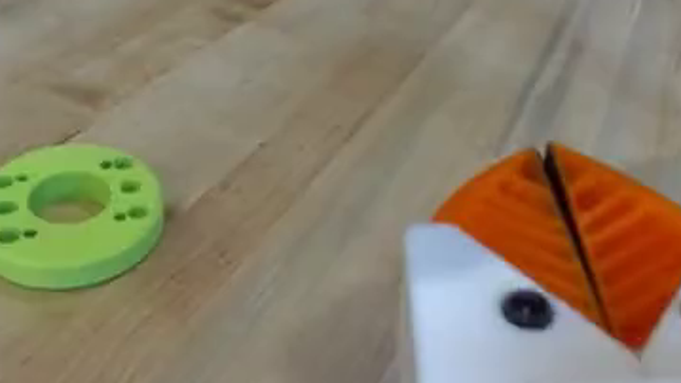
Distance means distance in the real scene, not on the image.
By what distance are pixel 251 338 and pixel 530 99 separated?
0.30 meters

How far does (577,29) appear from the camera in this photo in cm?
62.9

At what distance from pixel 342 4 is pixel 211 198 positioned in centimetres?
26.7

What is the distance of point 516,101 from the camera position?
519mm

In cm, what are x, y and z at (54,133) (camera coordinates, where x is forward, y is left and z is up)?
(41.5, 16.8, 3.5)

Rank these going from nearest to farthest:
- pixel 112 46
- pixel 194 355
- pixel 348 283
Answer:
pixel 194 355
pixel 348 283
pixel 112 46

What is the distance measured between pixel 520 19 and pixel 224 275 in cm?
40.4

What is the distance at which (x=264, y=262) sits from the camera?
0.37 metres

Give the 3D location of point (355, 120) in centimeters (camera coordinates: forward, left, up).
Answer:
(46.9, -1.1, 4.9)

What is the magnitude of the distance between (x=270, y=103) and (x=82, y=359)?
215 millimetres

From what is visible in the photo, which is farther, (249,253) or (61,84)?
(61,84)

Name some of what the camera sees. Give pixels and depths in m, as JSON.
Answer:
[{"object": "lime-green round disc", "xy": [67, 213], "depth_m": 0.366}]

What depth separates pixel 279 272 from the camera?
36.3 cm

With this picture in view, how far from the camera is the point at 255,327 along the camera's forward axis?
1.102 ft

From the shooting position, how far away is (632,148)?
49.4 centimetres

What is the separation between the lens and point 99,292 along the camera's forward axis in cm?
33.7

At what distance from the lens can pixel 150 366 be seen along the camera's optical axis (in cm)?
31.3

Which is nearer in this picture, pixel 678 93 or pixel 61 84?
pixel 61 84
